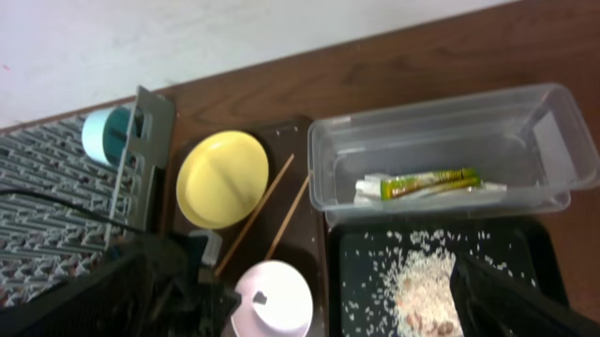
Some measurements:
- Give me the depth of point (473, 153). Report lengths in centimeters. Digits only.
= 44.9
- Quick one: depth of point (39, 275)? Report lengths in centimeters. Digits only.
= 59.4
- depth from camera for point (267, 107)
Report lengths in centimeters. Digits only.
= 60.5
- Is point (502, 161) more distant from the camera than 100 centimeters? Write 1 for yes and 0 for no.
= 0
